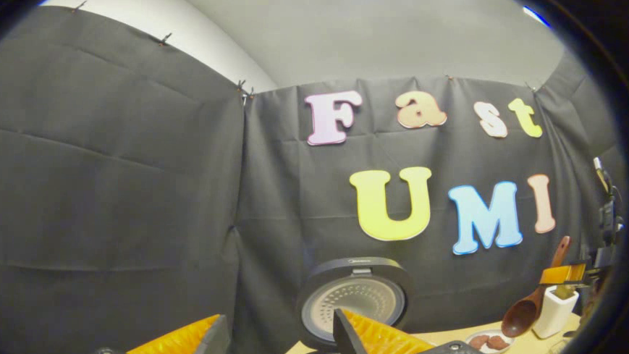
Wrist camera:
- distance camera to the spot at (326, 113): 120.2 centimeters
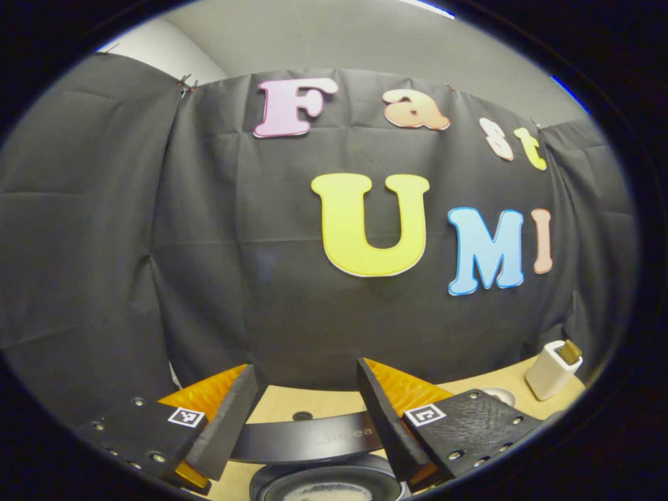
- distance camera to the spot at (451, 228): 63.6 centimeters
